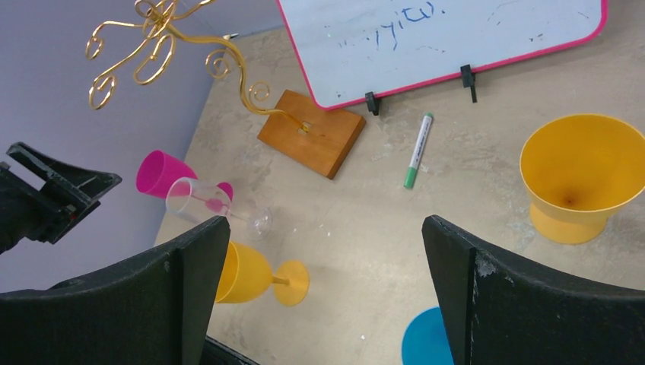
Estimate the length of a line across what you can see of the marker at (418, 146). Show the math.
Actual size ≈ 12.4 cm
Opposite edges: (407, 187), (429, 112)
Size in the image = √((429 − 407)² + (187 − 112)²) = 78 px
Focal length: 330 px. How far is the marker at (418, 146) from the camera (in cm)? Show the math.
Depth = focal length × actual size ÷ size in the image = 330 × 12.4 ÷ 78 = 52.5 cm
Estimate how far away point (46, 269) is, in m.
0.66
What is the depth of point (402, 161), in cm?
52.0
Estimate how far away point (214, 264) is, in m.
0.13
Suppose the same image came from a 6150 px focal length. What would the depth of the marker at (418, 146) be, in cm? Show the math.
Depth = focal length × actual size ÷ size in the image = 6150 × 12.4 ÷ 78 = 977.7 cm
